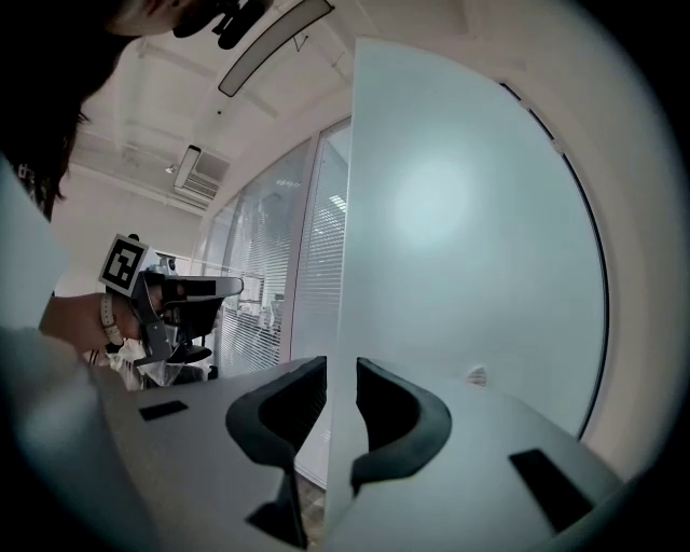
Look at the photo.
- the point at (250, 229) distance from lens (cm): 126.8
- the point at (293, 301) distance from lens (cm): 83.2
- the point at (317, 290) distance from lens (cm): 76.7
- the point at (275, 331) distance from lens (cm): 87.4
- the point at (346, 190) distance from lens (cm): 78.1
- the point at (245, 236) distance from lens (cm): 130.0
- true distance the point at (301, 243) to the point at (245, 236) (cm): 78.5
